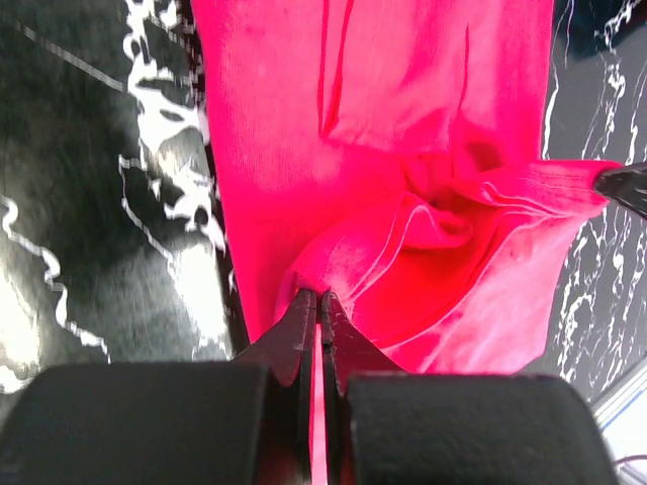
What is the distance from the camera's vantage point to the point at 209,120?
157mm

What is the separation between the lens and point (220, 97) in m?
0.156

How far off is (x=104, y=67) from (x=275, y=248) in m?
0.096

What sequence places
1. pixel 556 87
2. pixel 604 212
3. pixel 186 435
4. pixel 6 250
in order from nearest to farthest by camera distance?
pixel 186 435 < pixel 6 250 < pixel 556 87 < pixel 604 212

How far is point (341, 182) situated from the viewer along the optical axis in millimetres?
192

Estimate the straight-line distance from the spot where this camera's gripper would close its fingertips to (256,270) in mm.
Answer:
47

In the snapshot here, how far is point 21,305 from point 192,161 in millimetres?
85

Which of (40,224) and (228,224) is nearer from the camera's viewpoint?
(40,224)

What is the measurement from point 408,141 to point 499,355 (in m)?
0.188

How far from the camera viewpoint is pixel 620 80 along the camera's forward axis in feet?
1.042

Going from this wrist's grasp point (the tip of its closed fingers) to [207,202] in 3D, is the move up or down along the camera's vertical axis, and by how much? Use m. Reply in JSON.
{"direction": "up", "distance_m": 0.038}

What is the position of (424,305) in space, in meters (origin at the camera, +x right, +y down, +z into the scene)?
(0.052, 0.031, 0.207)

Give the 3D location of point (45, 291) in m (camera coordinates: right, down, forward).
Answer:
(-0.108, 0.017, 0.150)

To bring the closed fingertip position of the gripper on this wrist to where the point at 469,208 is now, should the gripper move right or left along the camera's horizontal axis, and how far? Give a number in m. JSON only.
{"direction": "right", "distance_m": 0.082}

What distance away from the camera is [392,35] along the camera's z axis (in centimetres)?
18.5

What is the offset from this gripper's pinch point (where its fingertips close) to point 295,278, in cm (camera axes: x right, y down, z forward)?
(-0.9, -0.7, 0.3)

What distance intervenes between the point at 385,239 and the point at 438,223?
0.052m

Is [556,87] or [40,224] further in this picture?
[556,87]

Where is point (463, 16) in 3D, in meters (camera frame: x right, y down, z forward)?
(0.072, -0.120, 0.204)

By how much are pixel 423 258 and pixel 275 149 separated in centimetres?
9.8

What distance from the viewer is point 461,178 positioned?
22.2 centimetres

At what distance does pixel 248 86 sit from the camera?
0.160 metres

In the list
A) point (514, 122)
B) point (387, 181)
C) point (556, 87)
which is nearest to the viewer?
point (387, 181)

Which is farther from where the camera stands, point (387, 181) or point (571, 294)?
point (571, 294)

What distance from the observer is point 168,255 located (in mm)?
171

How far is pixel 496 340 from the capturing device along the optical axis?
28.6cm

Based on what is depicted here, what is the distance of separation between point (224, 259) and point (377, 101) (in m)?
0.105
